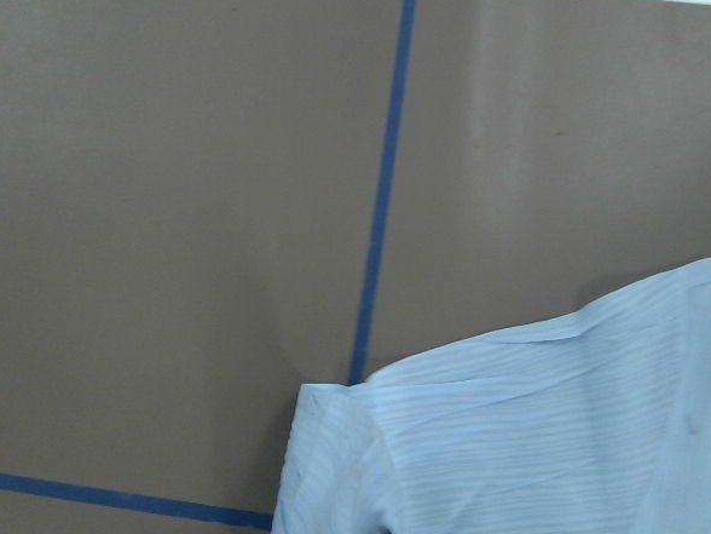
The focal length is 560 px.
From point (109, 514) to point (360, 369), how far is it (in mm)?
179

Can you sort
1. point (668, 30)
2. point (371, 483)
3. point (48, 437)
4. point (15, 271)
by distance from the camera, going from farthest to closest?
point (668, 30), point (15, 271), point (48, 437), point (371, 483)

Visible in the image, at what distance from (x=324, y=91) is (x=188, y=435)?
0.853 ft

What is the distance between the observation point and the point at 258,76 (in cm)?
42.2

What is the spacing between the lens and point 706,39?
420mm

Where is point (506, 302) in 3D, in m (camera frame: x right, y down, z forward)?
(0.102, 0.024, 0.381)

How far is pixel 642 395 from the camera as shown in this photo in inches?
13.45

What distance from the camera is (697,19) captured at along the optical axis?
0.424m

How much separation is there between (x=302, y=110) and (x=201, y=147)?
0.079 m

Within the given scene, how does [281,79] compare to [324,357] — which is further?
[281,79]

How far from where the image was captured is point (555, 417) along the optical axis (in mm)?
339

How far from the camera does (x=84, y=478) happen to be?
36.2 cm

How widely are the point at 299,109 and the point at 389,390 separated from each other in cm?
21.4

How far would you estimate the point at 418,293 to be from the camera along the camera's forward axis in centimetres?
38.4

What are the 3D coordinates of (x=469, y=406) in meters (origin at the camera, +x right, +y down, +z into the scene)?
(0.069, 0.084, 0.341)

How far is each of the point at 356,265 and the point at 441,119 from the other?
0.126 metres

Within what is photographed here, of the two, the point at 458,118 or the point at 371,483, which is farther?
the point at 458,118

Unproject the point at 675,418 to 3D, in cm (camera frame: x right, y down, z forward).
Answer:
(19.5, 9.2, 34.1)

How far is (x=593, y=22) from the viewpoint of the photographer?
42.6cm

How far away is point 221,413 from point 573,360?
0.748 feet

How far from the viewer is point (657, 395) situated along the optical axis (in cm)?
34.3

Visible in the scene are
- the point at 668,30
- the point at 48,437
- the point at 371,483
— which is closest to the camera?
the point at 371,483
